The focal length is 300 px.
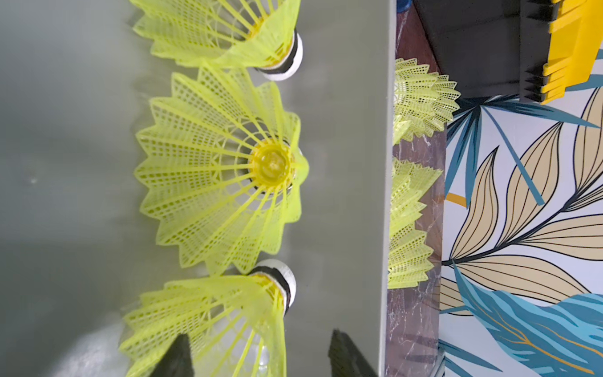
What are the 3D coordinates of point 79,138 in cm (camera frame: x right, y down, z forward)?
(-7.1, -1.5, 8.6)

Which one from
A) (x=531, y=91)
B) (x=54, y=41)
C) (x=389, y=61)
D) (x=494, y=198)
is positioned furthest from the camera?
(x=494, y=198)

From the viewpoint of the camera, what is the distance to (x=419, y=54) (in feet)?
1.398

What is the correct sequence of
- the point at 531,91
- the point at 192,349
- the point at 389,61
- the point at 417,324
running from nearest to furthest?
the point at 192,349, the point at 389,61, the point at 417,324, the point at 531,91

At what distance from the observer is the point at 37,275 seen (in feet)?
0.259

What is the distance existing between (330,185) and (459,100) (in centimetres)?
60.1

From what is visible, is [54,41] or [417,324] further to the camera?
[417,324]

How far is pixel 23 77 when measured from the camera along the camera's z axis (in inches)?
2.88

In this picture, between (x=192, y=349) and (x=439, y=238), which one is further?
(x=439, y=238)

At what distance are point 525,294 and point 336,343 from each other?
643 mm

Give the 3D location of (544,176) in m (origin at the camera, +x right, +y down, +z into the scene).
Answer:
(0.415, -0.022, 0.583)

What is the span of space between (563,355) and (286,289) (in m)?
0.643

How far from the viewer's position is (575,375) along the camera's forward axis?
0.562 metres

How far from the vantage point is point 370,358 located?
151mm

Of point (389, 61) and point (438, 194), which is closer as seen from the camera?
point (389, 61)

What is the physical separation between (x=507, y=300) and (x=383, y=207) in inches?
23.49

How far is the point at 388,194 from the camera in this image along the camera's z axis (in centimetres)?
14.9

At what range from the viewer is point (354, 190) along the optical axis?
0.502 feet

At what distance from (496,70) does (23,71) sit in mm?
581

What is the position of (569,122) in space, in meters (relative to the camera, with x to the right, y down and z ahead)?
(0.445, -0.106, 0.567)

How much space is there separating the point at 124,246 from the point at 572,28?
504 millimetres

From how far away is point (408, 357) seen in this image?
0.439 meters

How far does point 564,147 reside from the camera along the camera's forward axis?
0.571m
